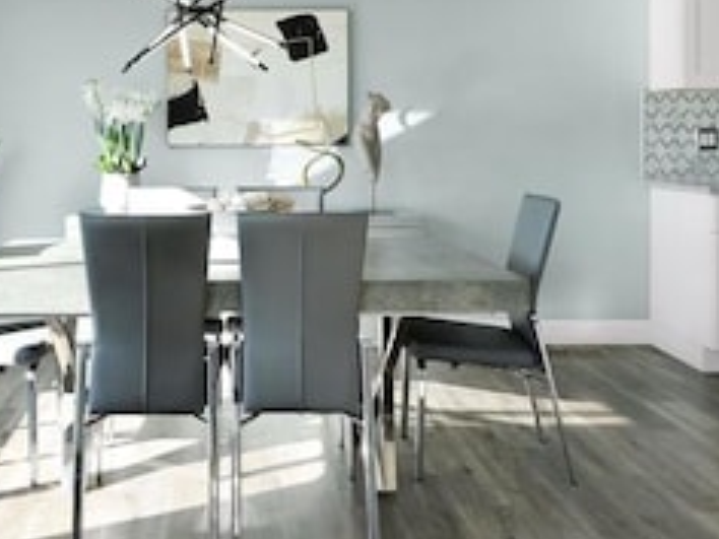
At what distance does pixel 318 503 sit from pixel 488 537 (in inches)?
21.1

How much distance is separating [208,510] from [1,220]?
279 cm

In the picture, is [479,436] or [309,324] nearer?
[309,324]

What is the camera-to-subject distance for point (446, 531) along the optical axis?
3.06m

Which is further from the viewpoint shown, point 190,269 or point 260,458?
point 260,458

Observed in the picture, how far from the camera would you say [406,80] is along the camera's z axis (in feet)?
17.9

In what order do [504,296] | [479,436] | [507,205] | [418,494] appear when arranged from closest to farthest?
[504,296]
[418,494]
[479,436]
[507,205]

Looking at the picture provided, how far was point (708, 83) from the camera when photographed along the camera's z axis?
518cm

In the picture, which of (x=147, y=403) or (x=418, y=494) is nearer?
(x=147, y=403)

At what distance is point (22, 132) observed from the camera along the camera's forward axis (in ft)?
17.3

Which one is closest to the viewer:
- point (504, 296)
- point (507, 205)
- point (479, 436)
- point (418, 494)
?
point (504, 296)

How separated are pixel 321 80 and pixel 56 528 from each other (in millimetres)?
3013

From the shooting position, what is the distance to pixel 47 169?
17.4 feet

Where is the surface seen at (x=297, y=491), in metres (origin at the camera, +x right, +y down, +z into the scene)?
(-0.21, 0.69, 3.38)

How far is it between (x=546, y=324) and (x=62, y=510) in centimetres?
318

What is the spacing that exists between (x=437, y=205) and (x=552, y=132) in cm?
73

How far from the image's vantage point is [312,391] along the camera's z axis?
2.87 metres

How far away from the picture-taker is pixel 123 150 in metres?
4.30

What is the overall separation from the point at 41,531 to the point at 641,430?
7.46 ft

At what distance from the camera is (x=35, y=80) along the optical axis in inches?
206

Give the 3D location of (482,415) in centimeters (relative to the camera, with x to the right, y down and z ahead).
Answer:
(47, 56, 430)

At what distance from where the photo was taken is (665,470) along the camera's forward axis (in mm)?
3679

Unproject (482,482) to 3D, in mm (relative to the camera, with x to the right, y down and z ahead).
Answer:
(378, 665, 3497)
